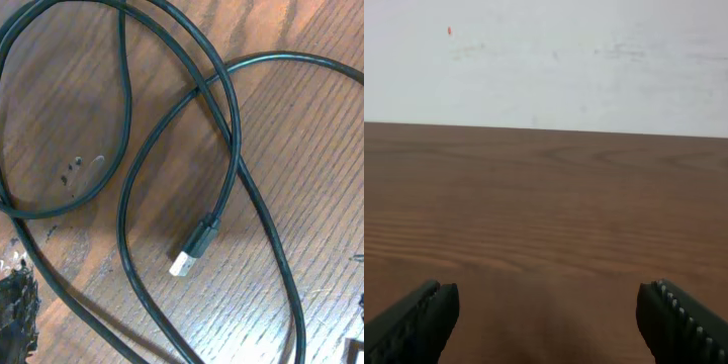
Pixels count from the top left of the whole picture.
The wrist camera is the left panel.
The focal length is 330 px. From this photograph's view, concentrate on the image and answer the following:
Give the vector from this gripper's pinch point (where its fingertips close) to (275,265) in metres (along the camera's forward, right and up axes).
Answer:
(0.072, 0.045, -0.008)

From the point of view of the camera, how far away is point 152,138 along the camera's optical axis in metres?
0.177

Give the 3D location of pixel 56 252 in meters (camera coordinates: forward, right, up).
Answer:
(0.177, -0.067, -0.037)

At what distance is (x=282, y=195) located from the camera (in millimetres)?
171

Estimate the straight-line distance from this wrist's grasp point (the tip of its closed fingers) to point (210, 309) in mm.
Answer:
79

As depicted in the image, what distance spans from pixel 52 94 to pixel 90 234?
82 mm

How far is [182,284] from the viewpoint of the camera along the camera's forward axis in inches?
6.68

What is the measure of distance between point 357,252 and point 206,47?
12.8 centimetres

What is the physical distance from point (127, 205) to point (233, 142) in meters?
0.065

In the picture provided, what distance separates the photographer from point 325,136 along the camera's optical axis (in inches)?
6.78

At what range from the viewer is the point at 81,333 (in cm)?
17.1

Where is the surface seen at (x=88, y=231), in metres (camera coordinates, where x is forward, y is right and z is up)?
(0.177, -0.050, -0.026)

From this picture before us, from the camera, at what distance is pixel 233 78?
180 mm

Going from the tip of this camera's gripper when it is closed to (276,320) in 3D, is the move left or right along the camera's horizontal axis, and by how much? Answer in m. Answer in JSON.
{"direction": "right", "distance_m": 0.044}

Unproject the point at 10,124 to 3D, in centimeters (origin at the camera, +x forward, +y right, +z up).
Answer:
(18.8, -9.6, 3.3)

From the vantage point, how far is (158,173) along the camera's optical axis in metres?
0.177

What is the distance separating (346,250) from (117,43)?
0.552 ft

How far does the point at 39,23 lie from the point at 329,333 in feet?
0.767

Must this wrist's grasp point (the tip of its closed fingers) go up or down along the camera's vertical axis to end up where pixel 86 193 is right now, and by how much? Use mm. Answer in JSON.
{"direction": "up", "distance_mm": 28}

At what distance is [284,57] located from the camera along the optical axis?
177 mm

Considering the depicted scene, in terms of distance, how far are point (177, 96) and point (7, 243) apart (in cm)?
12.2

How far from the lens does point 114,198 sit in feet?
0.584
